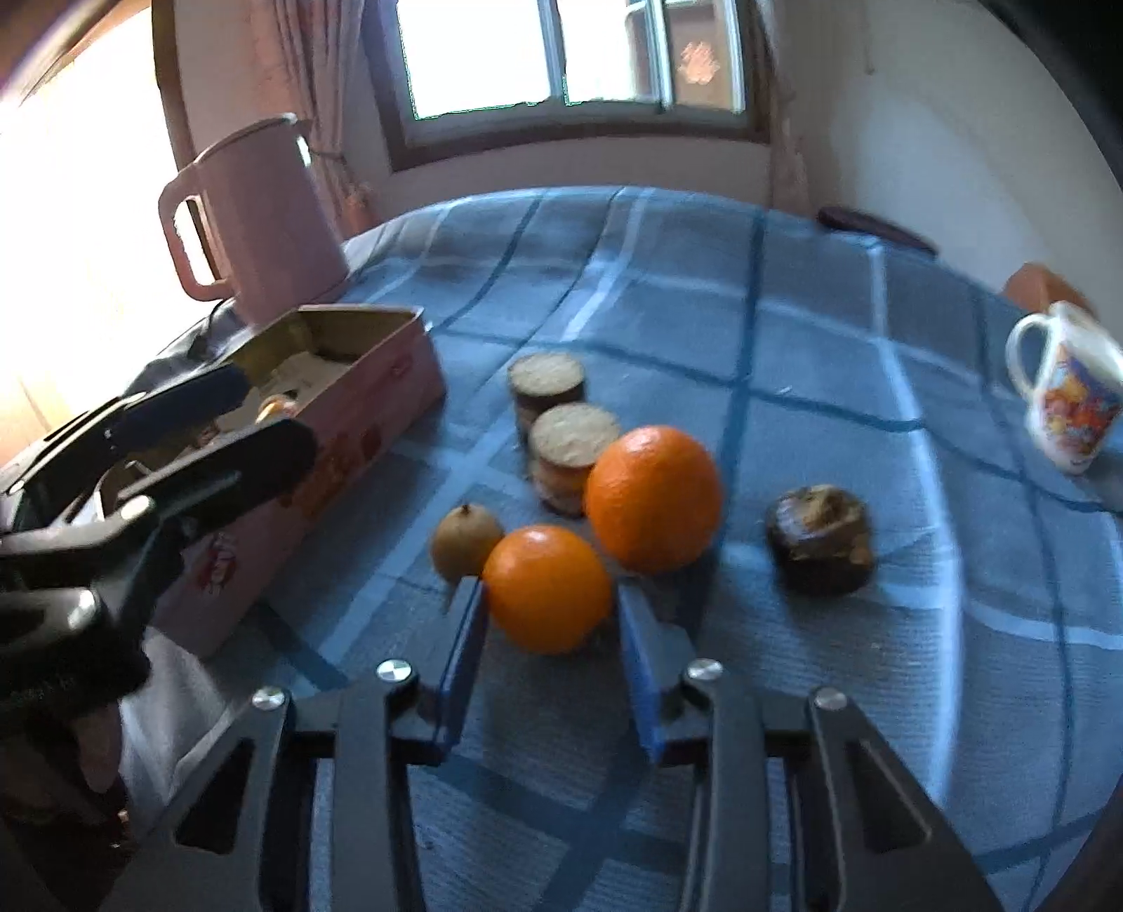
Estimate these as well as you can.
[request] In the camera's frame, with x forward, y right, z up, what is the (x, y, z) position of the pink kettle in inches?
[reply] (12.1, -10.8, 9.7)
